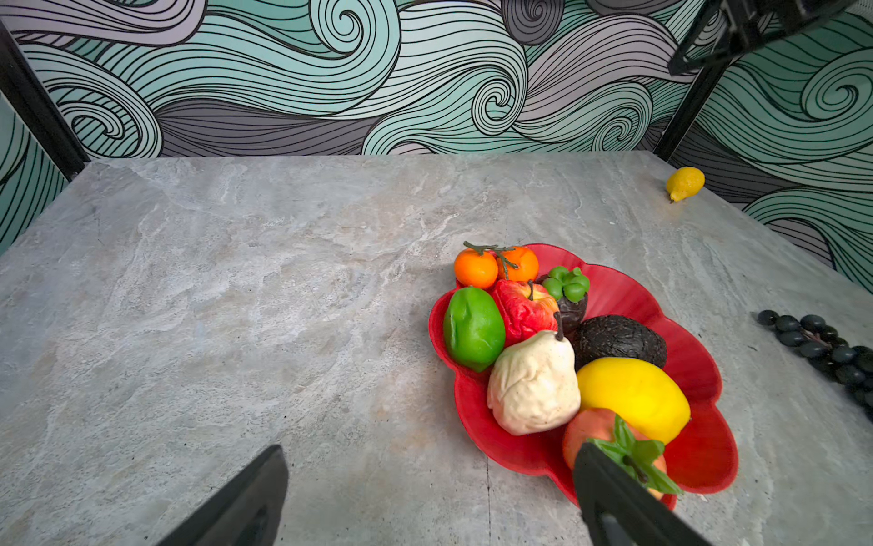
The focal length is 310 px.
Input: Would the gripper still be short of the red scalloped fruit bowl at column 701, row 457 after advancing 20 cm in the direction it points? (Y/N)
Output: N
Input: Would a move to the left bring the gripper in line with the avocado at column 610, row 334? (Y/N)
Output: N
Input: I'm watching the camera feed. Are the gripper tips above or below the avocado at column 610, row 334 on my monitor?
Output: below
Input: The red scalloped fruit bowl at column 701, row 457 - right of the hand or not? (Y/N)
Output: Y
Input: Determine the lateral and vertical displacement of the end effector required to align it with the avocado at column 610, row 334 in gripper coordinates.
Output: right 16.9 cm, then down 7.9 cm
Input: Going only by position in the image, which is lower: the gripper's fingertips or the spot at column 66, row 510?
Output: the spot at column 66, row 510
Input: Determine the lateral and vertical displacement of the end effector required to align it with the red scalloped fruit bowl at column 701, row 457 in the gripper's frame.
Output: right 20.3 cm, then down 12.3 cm
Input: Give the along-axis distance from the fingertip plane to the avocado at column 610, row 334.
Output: 16.7 cm
